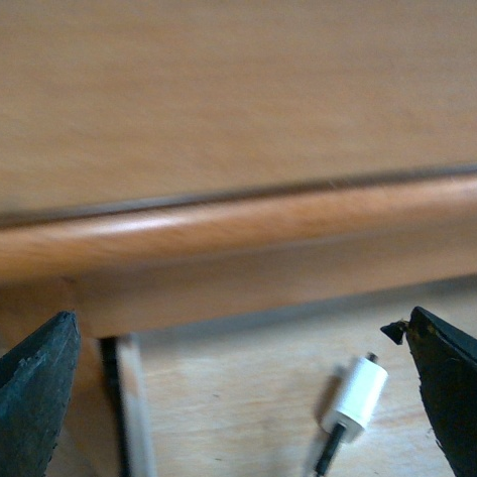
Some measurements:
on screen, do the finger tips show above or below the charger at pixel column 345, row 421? Above.
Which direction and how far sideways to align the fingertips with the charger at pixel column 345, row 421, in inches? Right by 3.5 inches.
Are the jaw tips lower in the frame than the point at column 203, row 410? No.
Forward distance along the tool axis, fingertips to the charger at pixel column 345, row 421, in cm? 9.2 centimeters.
